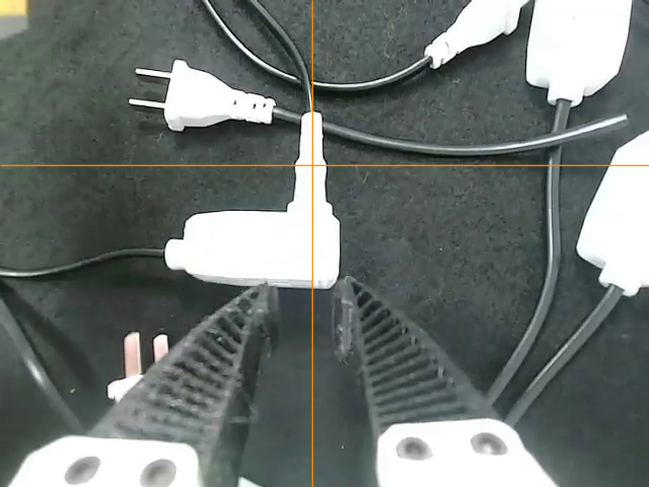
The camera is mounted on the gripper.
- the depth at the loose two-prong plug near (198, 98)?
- 170 millimetres
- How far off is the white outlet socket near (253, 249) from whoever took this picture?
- 141 millimetres
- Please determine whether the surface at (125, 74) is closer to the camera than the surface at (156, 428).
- no
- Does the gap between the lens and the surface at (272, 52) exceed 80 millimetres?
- yes
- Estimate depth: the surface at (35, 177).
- 176 millimetres
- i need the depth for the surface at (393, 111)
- 180 millimetres
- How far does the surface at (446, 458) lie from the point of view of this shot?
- 74 millimetres
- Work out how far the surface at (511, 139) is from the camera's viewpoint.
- 178 millimetres
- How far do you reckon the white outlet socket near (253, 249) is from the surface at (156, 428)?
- 68 millimetres
